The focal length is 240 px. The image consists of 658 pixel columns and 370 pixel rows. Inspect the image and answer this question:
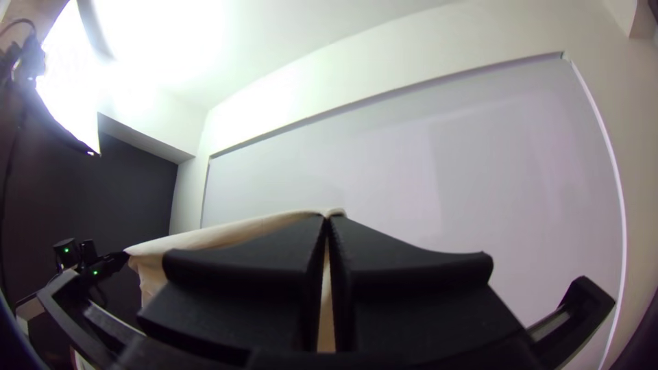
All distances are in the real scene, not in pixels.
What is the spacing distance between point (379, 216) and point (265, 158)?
57.0 centimetres

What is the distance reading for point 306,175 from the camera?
864 mm

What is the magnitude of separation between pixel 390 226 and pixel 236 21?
1.141 metres

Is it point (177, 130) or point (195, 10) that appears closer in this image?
point (195, 10)

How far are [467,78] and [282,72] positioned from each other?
916 millimetres

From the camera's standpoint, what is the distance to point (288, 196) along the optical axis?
0.872 meters

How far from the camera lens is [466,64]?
684mm

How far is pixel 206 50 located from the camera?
1119 millimetres

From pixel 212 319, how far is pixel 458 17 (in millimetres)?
1122

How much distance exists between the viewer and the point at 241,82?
4.450 ft

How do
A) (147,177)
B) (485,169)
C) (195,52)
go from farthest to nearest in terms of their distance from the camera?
(147,177) > (195,52) > (485,169)

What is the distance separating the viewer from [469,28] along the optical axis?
2.359 feet

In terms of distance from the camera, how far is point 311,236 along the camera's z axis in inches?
2.71

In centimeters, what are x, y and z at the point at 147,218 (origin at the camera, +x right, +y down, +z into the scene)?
(-139.3, 46.8, 135.2)

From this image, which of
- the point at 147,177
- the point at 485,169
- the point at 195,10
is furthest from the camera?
the point at 147,177

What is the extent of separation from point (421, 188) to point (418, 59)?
1.603ft

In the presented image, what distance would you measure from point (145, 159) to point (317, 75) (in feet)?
5.046

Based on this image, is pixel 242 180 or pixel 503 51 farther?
pixel 242 180

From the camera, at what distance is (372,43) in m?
0.950

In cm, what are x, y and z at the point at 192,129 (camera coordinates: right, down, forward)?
(-105.1, -20.8, 157.7)

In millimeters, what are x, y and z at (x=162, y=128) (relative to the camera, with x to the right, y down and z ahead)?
(-1221, -209, 1402)

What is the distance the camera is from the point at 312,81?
3.417 feet
